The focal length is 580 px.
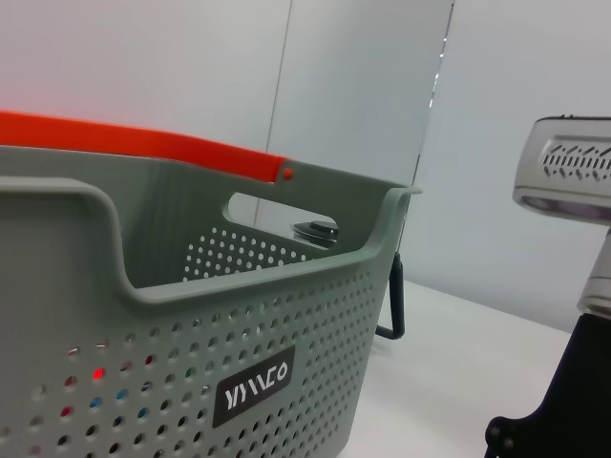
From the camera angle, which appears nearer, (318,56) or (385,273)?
(385,273)

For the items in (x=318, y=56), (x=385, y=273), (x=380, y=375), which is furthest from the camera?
(x=318, y=56)

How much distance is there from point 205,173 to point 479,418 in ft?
1.05

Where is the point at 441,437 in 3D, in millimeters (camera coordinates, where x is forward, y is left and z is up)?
(466, -113, -163)

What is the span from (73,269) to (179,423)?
3.58 inches

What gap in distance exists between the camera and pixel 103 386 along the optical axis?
0.19m

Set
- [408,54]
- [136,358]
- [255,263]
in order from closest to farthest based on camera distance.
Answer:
[136,358] → [255,263] → [408,54]

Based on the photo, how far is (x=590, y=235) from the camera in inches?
33.72

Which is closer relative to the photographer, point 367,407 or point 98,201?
point 98,201

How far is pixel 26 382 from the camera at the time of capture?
0.17 metres

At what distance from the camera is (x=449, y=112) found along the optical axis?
3.073 feet

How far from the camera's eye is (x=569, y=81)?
2.792 ft

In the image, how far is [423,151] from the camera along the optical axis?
96.5 centimetres

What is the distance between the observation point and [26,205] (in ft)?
0.49

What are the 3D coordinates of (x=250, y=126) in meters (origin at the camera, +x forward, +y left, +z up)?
(0.622, 0.052, 0.114)

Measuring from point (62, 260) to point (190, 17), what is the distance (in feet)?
1.33

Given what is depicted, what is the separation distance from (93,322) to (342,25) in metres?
0.60

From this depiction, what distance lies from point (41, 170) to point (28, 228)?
296mm

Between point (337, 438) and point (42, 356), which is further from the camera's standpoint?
point (337, 438)

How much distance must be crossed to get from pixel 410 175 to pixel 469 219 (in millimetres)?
120

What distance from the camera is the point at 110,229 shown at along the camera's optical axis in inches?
6.66

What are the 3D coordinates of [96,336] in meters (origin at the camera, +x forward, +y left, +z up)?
(0.185, 0.064, -0.033)

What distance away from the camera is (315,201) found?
0.45m
